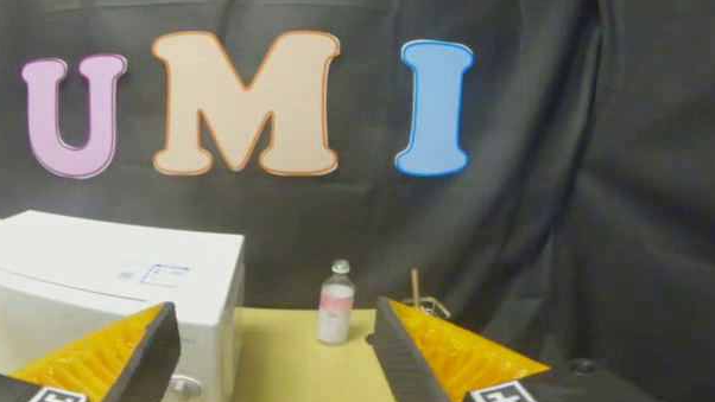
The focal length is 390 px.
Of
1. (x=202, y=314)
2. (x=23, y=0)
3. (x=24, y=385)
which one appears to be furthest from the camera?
(x=23, y=0)

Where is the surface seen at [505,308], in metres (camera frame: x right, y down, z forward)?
(0.405, 0.333, 0.932)

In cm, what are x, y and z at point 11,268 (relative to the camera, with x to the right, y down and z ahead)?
(-40.3, 11.6, 31.0)

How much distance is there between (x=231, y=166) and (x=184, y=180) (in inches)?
4.06

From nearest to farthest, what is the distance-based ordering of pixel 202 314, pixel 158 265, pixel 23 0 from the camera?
pixel 202 314
pixel 158 265
pixel 23 0

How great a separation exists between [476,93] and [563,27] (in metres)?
0.296

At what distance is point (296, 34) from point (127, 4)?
1.263 feet

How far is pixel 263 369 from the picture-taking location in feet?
1.926

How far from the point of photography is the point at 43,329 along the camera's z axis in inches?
11.99

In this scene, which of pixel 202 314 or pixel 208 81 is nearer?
pixel 202 314

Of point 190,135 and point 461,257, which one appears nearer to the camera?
point 190,135

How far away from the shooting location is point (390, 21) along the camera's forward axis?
676mm

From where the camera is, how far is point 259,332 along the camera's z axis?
0.702m

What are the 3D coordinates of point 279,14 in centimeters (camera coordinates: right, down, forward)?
(-13.9, -41.1, 64.5)

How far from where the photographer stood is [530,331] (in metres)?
0.911

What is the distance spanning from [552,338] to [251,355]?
0.761 m

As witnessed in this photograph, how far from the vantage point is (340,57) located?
68.4 centimetres

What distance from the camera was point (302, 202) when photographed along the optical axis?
2.468 ft

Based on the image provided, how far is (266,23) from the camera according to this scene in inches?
25.44

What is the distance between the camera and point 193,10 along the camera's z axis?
2.023ft

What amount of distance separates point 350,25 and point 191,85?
34.6 cm

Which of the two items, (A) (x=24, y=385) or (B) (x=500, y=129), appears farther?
(B) (x=500, y=129)

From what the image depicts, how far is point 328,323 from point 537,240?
543 mm
